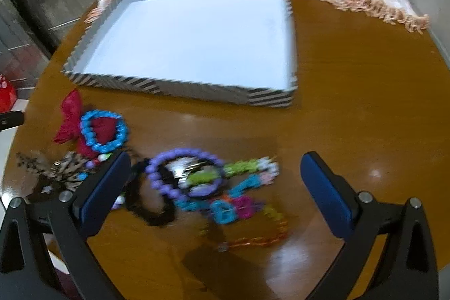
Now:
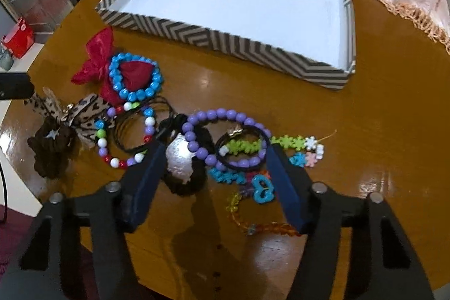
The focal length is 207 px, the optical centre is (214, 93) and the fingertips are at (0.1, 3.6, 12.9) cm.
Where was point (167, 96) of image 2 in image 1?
[133, 144]
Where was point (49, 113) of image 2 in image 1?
[40, 172]
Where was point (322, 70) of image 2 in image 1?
[262, 94]
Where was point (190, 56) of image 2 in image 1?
[147, 103]
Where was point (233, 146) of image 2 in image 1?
[194, 178]
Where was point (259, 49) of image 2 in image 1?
[201, 88]
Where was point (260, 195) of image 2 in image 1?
[222, 217]
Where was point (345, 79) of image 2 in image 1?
[288, 96]
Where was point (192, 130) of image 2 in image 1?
[156, 171]
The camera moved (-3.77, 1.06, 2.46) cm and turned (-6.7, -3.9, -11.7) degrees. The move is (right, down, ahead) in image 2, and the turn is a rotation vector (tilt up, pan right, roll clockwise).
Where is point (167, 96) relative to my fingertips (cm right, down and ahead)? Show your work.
Same point in image 1: (133, 144)
Lens distortion: too large to triangulate
Estimated depth: about 20.7 cm
Right of the camera = (x - centre x) * depth / focal length = (167 - 214) * 20.7 / 207 = -4.7 cm
Down from the camera = (y - centre y) * depth / focal length = (96 - 93) * 20.7 / 207 = 0.3 cm
Offset = (right, down, depth) - fingertips = (-4.7, 0.3, 20.7) - (0.1, 3.6, 12.9) = (-4.8, -3.3, 7.8) cm
If I closed now, would that point be between the fingertips? no
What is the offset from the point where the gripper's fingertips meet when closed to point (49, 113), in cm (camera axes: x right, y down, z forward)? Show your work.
Same point in image 1: (40, 172)
Lens distortion: too large to triangulate
Estimated depth: about 18.7 cm
Right of the camera: about -19.6 cm
Down from the camera: about 2.5 cm
Offset = (right, down, depth) - fingertips = (-19.6, 2.5, 18.7) - (0.1, 3.6, 12.9) = (-19.7, -1.1, 5.8) cm
If I closed now, would that point be between the fingertips? no
